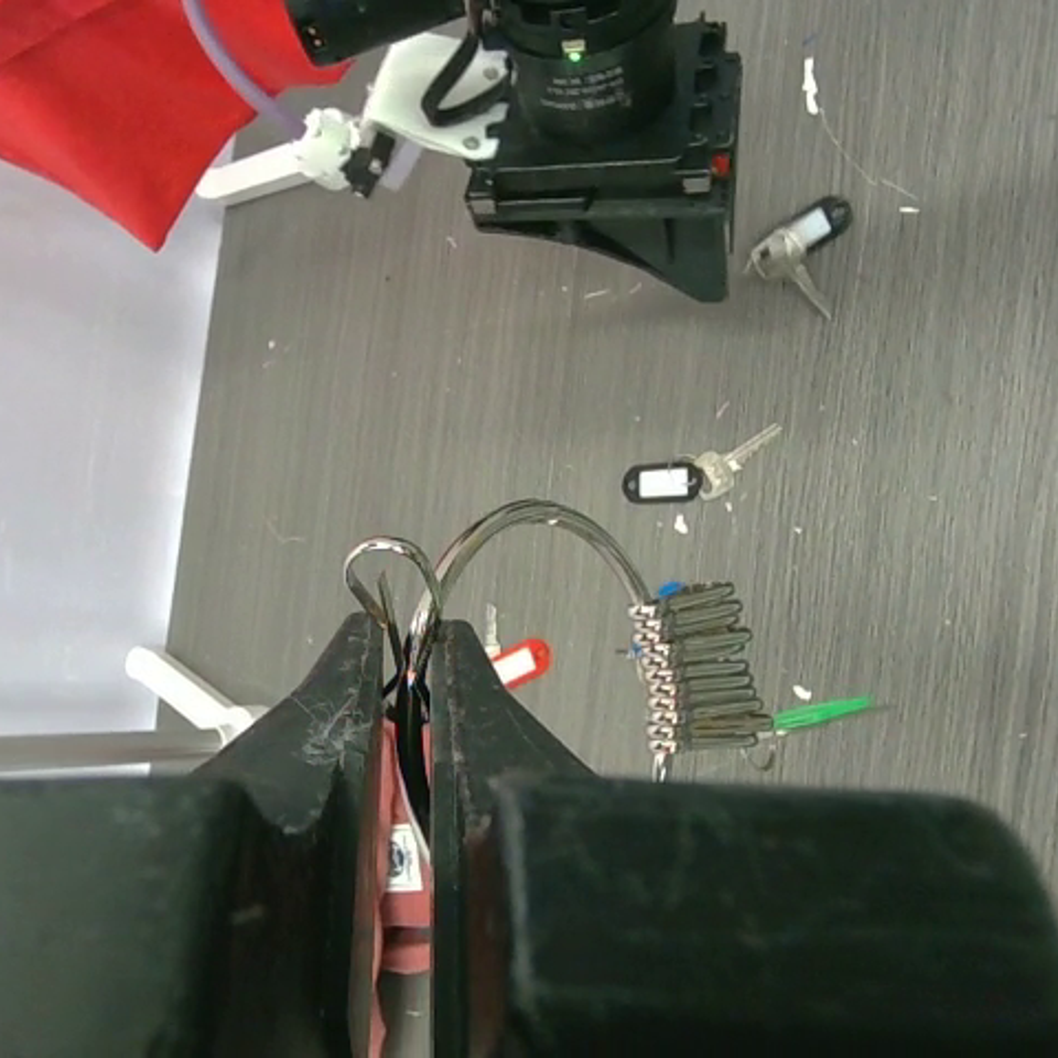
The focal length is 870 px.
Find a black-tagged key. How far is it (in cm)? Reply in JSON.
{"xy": [649, 483], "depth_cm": 48.2}
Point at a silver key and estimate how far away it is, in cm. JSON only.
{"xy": [717, 468], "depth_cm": 45.6}
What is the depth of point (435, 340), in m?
0.612
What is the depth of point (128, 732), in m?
0.619
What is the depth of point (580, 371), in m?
0.524
